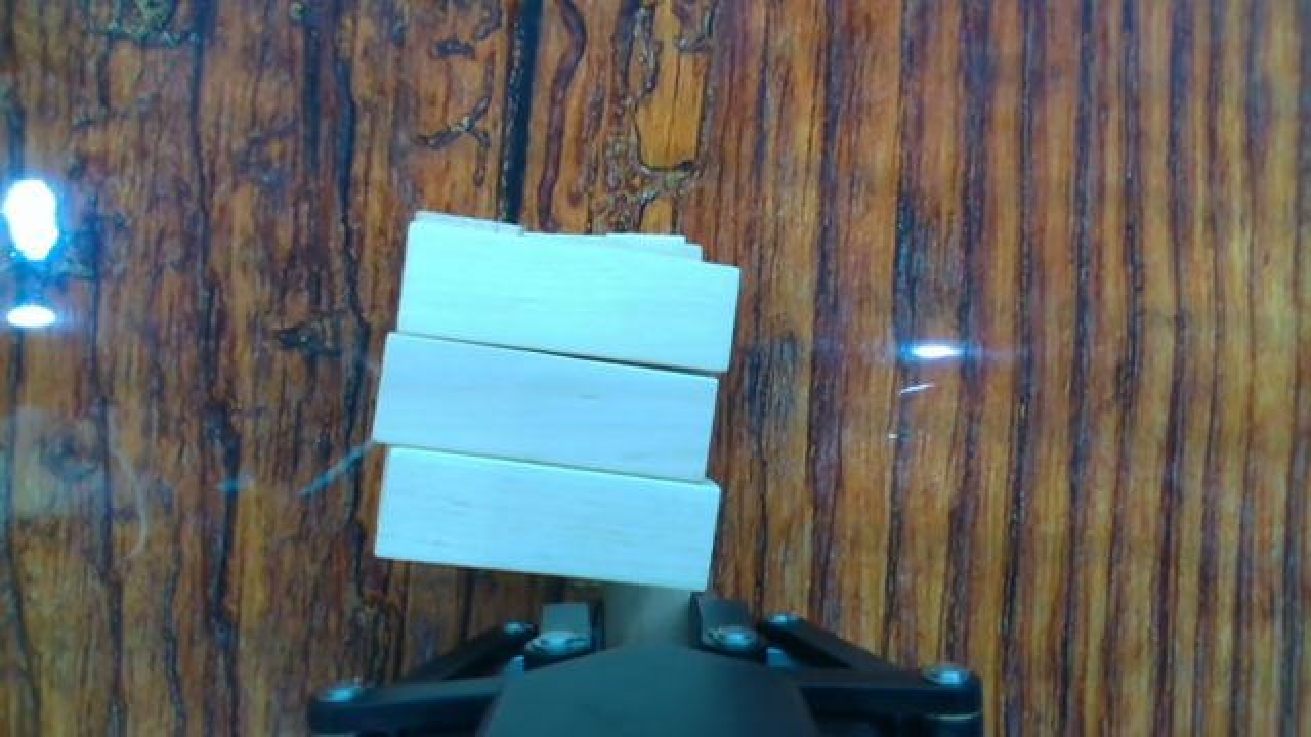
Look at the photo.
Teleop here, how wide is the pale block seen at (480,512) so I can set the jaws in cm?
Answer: 2.4 centimetres
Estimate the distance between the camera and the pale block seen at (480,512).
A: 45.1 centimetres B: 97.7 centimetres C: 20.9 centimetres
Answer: C: 20.9 centimetres
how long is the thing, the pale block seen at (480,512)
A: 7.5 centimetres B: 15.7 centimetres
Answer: A: 7.5 centimetres
